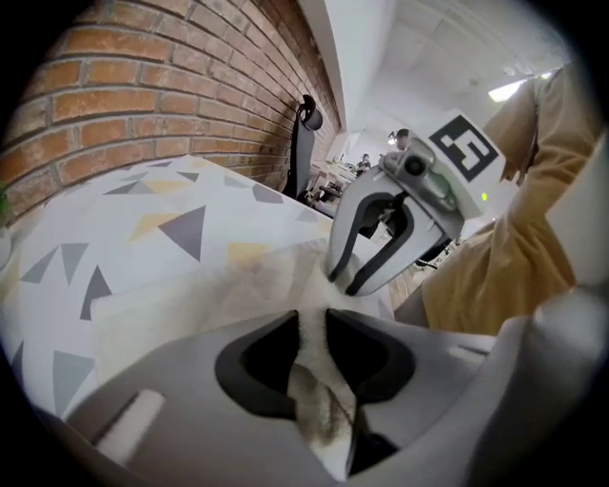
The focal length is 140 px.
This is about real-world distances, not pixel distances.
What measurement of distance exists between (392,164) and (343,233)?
0.261 feet

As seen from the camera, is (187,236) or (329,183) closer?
(187,236)

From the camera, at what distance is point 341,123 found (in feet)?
5.823

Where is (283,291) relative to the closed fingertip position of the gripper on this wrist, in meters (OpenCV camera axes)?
(-0.031, -0.001, 0.033)

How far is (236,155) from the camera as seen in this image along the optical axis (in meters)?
0.513

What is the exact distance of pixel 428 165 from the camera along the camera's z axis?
8.5 centimetres

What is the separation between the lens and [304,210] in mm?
307

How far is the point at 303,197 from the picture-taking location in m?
0.856

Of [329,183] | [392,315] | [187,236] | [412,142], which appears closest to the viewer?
[412,142]

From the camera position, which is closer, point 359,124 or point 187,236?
point 187,236

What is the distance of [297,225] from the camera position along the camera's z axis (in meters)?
0.250

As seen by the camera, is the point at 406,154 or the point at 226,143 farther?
the point at 226,143

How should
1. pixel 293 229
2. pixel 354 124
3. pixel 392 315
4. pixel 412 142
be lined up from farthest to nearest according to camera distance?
pixel 354 124
pixel 293 229
pixel 392 315
pixel 412 142

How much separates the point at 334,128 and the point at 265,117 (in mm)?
1620

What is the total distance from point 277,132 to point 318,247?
30.78 inches

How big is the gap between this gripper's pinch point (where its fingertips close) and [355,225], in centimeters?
7.6

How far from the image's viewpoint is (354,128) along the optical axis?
6.400 feet

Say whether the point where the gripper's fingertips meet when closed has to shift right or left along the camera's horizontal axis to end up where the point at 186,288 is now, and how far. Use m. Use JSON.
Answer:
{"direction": "left", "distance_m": 0.112}

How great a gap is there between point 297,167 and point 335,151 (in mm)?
1965

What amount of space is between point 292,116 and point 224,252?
936mm

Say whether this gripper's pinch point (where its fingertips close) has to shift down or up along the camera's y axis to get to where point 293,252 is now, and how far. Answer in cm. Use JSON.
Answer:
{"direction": "up", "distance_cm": 3.8}

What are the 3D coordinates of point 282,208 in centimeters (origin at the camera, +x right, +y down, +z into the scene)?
(-4.6, -6.4, 27.6)

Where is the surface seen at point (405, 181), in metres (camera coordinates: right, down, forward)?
(0.091, -0.054, 0.108)

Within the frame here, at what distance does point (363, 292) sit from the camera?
107mm

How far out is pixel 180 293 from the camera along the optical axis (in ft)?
0.309

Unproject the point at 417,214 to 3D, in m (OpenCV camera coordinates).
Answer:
(0.098, -0.024, 0.105)

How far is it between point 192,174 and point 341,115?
6.128 feet
